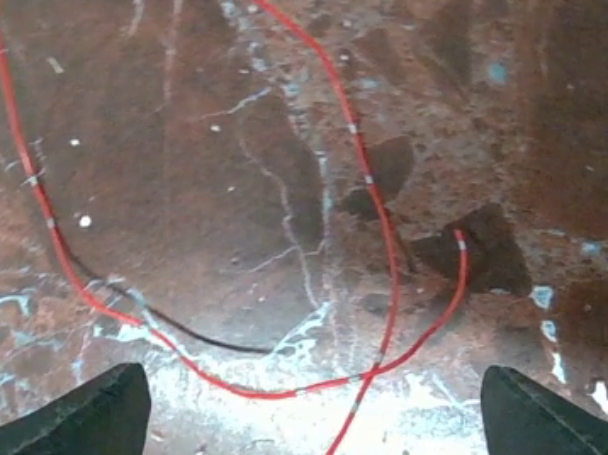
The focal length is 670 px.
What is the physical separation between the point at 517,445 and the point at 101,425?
0.245 feet

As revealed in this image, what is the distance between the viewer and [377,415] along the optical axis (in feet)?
0.63

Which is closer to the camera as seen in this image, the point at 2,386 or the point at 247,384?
the point at 247,384

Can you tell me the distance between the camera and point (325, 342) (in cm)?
19.4

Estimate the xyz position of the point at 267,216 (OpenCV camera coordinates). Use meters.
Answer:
(-0.010, -0.003, 0.195)

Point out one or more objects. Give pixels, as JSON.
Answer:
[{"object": "short dark strand", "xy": [197, 335]}]

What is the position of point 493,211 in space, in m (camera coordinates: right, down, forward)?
(0.049, -0.004, 0.174)

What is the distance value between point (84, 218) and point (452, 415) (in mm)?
129

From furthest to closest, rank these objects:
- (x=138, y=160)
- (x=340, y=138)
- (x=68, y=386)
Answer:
1. (x=68, y=386)
2. (x=138, y=160)
3. (x=340, y=138)

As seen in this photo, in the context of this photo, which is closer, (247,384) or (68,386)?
(247,384)

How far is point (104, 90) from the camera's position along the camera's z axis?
20.7cm

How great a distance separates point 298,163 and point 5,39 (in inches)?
4.06

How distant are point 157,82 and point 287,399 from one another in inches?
4.02

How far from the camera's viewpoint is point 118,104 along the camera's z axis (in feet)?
0.68

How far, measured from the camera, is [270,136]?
191mm

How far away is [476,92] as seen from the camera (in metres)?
0.17

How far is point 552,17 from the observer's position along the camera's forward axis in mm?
165

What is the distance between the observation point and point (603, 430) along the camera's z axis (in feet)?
0.32
